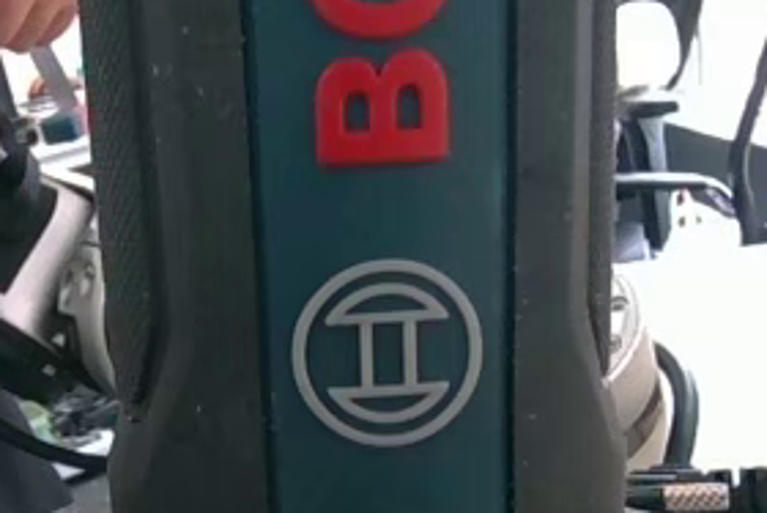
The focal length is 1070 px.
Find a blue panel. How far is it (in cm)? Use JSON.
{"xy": [362, 303], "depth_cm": 6.5}
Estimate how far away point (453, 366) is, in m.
0.07
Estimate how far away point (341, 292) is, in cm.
6.5
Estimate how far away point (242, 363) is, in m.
0.07
